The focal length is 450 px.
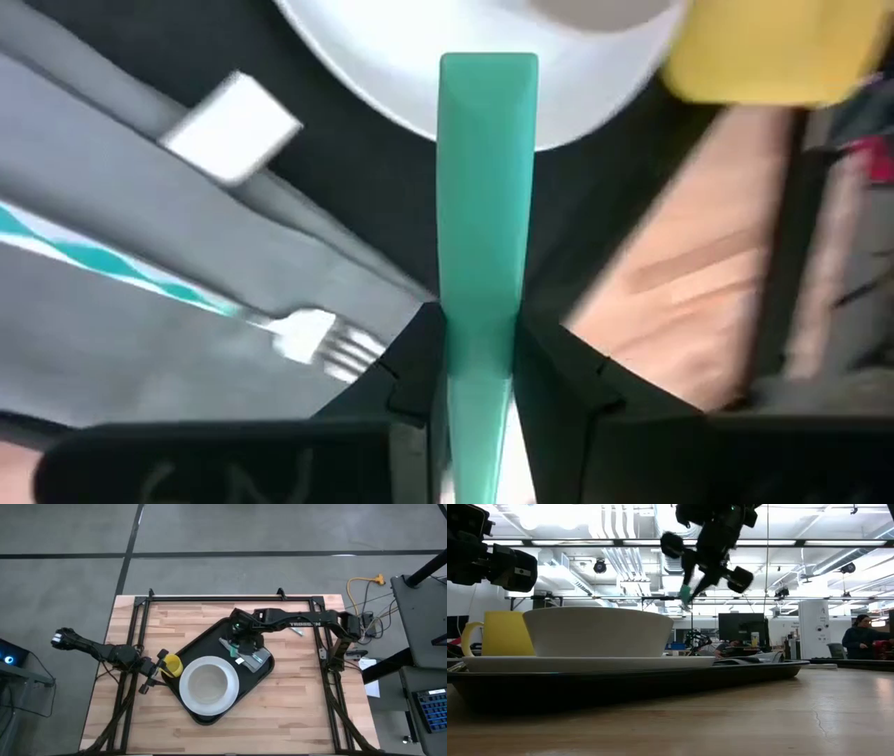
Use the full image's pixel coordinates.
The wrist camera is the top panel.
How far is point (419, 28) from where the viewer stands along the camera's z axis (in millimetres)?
217

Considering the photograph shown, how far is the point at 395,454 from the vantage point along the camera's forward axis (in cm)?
4.2

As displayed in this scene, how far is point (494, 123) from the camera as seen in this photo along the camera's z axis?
73mm

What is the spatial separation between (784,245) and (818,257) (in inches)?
4.49

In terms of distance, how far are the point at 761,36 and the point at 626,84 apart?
9.0 centimetres

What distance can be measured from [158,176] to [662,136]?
0.32 m

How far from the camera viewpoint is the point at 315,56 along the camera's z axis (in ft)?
0.66

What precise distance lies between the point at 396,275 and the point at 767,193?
1.328ft

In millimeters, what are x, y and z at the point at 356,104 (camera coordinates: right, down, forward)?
(-42, -69, 217)

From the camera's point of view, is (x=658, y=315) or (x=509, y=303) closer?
(x=509, y=303)

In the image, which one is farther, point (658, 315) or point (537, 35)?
point (658, 315)

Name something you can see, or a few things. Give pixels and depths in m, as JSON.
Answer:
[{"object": "fork", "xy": [315, 341], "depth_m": 0.243}, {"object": "teal utensil", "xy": [488, 240], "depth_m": 0.082}]

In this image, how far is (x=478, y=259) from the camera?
3.32 inches

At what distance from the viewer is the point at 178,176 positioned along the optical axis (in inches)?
7.49

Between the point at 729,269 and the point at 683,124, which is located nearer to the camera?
the point at 683,124

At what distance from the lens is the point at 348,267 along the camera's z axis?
0.24 metres

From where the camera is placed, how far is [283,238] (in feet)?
0.73

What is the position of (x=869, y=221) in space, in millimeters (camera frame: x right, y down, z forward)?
(546, -35, 578)
